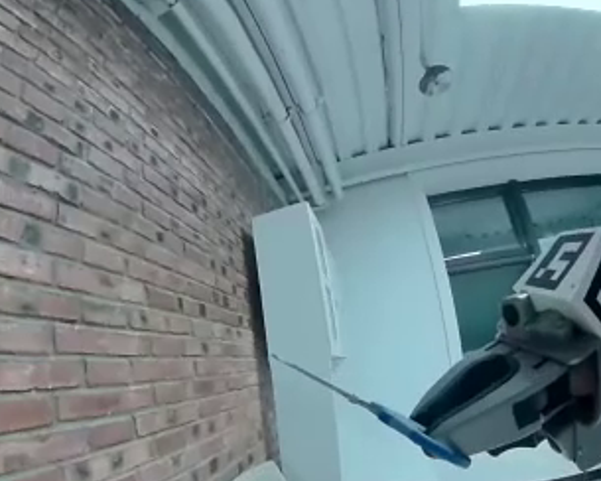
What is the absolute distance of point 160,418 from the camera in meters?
0.54

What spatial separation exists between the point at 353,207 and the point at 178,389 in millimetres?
2361

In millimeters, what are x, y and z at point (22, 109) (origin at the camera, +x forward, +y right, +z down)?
(444, -505, -303)

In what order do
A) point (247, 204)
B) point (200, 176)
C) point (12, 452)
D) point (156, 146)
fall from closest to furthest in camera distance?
point (12, 452)
point (156, 146)
point (200, 176)
point (247, 204)

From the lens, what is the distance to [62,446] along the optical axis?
296mm

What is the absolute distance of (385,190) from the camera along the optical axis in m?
2.81

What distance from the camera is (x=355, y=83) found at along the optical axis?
2.12 m

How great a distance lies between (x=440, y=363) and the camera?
2.11 meters

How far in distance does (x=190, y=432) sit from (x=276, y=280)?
746 mm

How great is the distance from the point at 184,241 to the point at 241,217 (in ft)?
1.99

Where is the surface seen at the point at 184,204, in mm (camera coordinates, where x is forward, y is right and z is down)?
(968, -376, -134)

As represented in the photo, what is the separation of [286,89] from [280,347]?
137.8 cm

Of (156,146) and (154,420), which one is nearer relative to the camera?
(154,420)

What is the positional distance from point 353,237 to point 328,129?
0.90 metres

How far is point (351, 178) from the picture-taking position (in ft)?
9.36

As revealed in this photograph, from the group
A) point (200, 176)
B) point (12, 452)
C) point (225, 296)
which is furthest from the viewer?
point (200, 176)

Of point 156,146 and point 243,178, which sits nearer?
point 156,146

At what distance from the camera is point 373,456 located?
1.84 m

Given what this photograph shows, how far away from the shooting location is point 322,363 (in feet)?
3.58

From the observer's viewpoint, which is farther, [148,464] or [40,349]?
[148,464]

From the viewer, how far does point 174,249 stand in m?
0.83

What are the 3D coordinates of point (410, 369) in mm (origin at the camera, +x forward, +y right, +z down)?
(2111, 874, 924)

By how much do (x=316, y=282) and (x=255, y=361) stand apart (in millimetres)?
420
